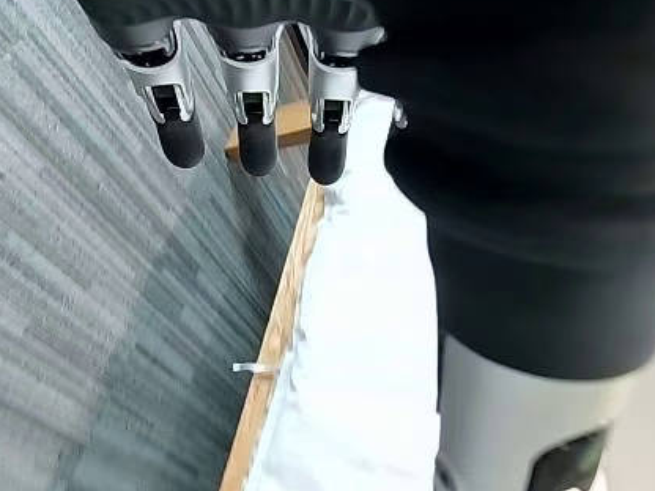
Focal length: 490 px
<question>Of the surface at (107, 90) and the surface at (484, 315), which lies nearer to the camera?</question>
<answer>The surface at (484, 315) is the nearer one.</answer>
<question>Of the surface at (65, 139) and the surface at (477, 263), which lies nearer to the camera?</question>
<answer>The surface at (477, 263) is the nearer one.</answer>
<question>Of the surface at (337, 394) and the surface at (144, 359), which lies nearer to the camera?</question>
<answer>The surface at (337, 394) is the nearer one.</answer>
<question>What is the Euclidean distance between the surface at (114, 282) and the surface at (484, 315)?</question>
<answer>That's roughly 82 cm.</answer>
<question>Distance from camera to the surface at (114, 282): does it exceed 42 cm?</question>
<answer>Yes</answer>
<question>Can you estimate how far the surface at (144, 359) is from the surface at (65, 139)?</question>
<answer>Best guess: 38 cm.</answer>
